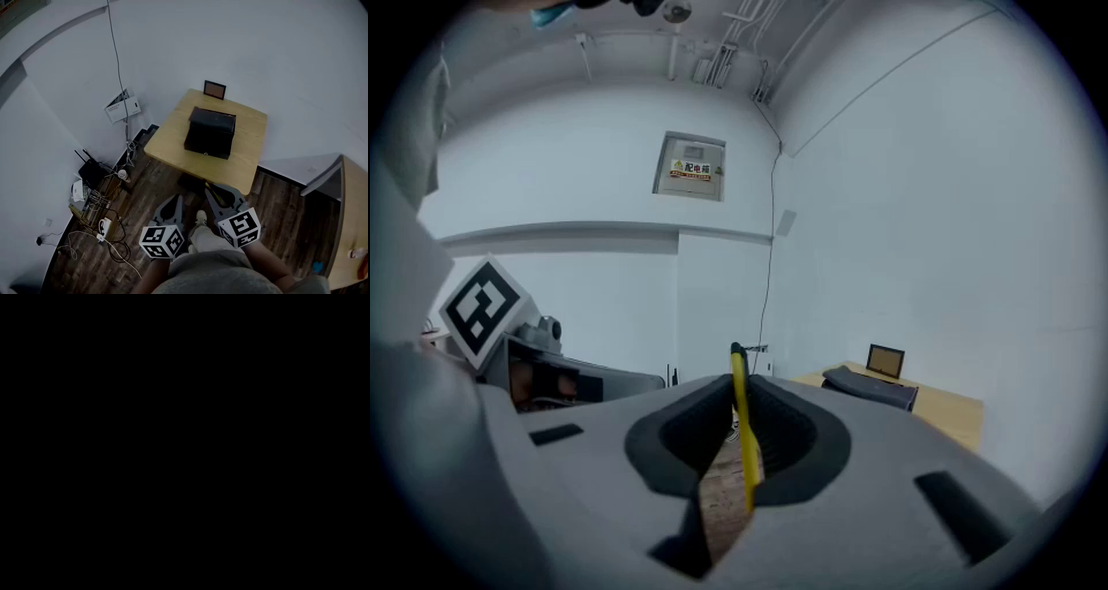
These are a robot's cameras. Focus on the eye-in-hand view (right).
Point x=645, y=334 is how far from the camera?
about 101.9 cm

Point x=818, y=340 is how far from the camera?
about 92.3 cm

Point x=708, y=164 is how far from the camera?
about 108.8 cm

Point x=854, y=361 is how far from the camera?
about 70.0 cm

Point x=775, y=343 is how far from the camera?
about 123.8 cm

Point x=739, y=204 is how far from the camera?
about 111.4 cm

